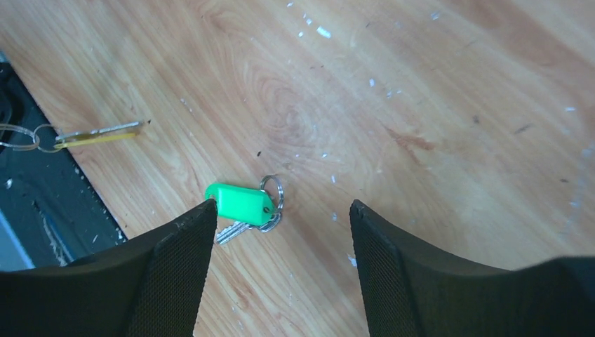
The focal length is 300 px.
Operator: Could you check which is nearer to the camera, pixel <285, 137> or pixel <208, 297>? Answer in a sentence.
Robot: Pixel <285, 137> is in front.
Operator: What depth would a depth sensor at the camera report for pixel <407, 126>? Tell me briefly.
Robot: Looks like 150 mm.
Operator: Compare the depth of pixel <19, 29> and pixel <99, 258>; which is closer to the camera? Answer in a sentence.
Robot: Pixel <99, 258> sits closer.
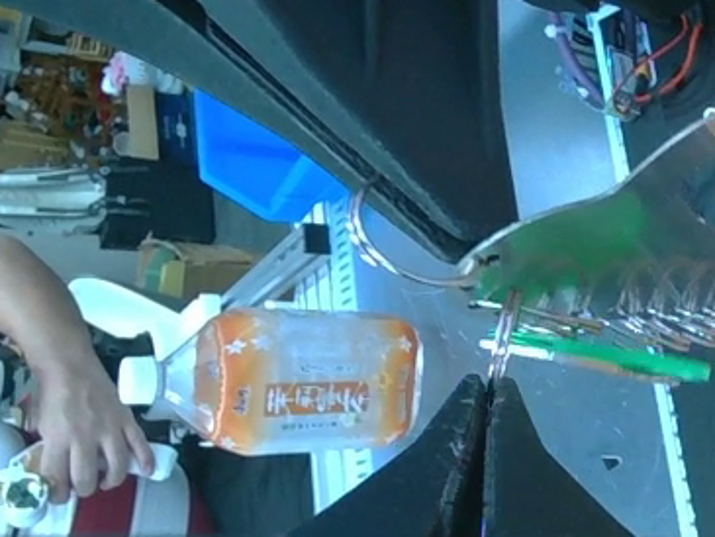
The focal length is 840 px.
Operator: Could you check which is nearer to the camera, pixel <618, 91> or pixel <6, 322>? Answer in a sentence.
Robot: Pixel <618, 91> is in front.
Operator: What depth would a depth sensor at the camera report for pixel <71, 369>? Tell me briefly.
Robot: Looks like 918 mm.
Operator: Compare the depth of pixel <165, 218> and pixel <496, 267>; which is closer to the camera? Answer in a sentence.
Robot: Pixel <496, 267> sits closer.
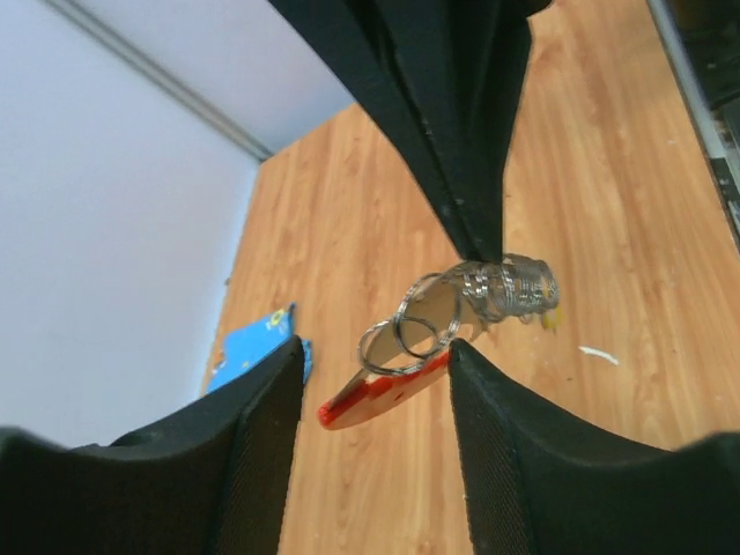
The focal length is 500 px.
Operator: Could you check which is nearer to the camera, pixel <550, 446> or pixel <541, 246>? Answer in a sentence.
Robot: Pixel <550, 446> is in front.
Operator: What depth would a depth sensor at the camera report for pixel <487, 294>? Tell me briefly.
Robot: Looks like 149 mm.
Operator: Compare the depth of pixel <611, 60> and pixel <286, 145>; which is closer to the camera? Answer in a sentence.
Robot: Pixel <611, 60> sits closer.
